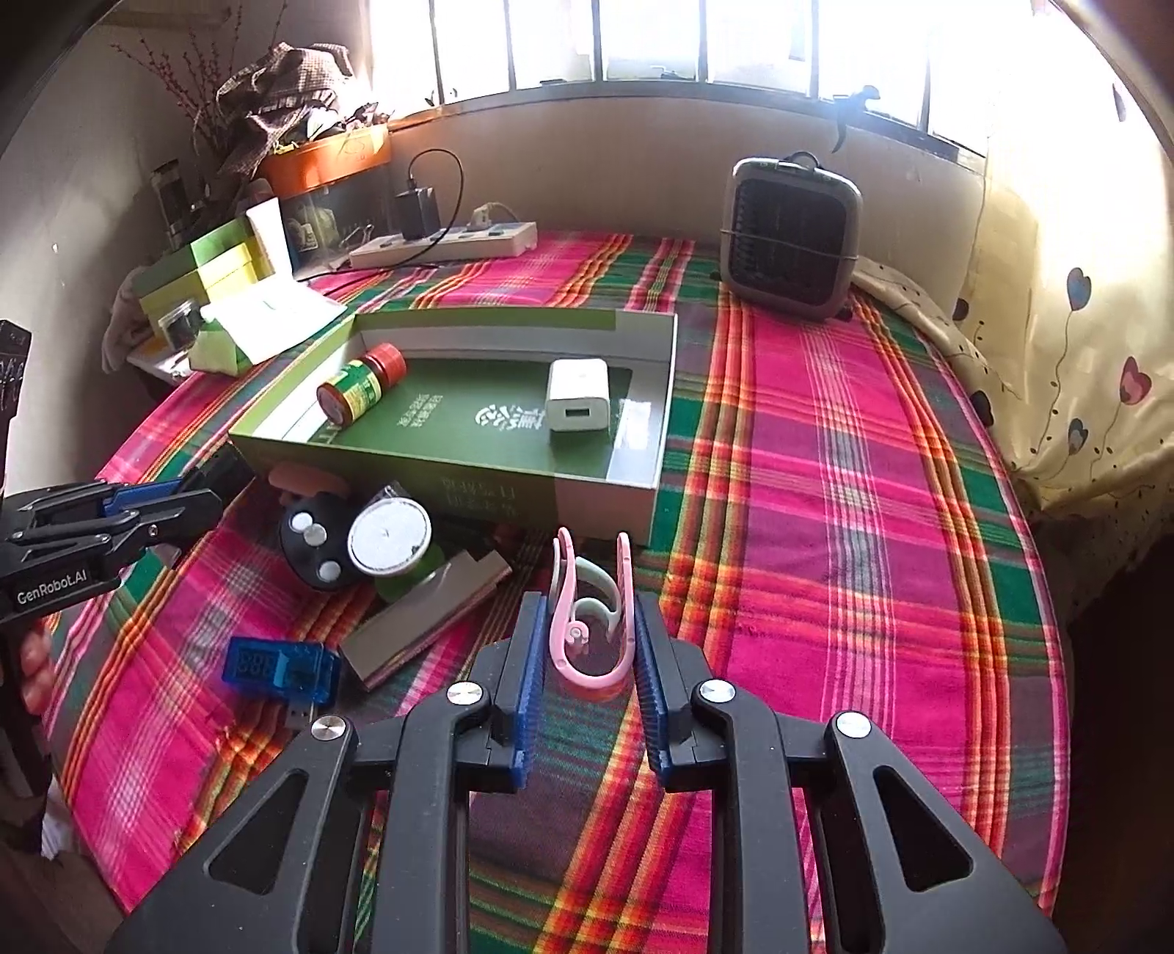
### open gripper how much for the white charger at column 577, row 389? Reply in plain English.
It's about 3.2 centimeters across.

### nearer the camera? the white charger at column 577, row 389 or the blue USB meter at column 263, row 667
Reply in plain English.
It's the blue USB meter.

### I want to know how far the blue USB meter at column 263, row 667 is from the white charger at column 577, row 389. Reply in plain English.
Around 19.7 centimeters.

